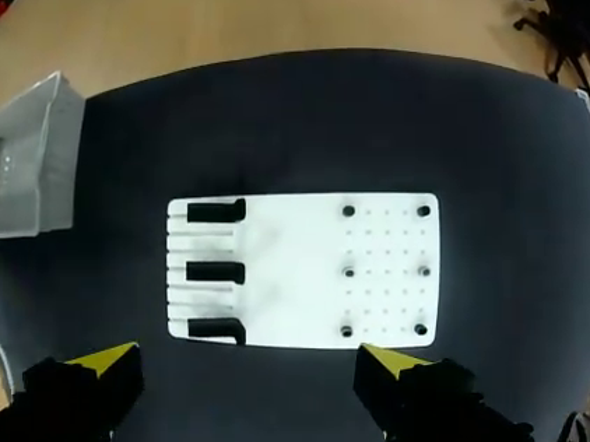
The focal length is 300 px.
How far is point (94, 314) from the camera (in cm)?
36.0
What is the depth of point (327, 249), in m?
0.292
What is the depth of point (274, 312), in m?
0.301
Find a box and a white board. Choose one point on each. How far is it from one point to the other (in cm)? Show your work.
Box: pixel (21, 172), depth: about 41.7 cm
White board: pixel (309, 277), depth: about 29.5 cm
Gap across the image: about 53.3 cm
Depth gap = 41.7 - 29.5 = 12.2 cm
Distance = sqrt(gap across the image^2 + depth gap^2) = sqrt(53.3^2 + 12.2^2) = 54.7 cm
